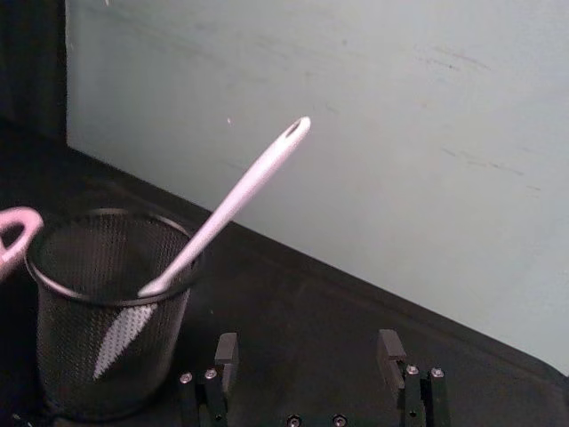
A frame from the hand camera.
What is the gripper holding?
The gripper isn't holding anything.
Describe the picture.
A black mesh cup with a pale, long-handled utensil in it stands on a black surface in front of a grey-green panel, with part of a pink object at the left and open gripper jaws at the bottom.
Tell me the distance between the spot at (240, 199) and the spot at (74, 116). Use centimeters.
84.0
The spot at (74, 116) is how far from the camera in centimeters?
84.4
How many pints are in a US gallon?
There are 8 pints in a US gallon.
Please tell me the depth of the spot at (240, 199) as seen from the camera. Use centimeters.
19.8
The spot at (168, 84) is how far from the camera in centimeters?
74.2
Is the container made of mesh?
Yes, its sides are made of mesh.
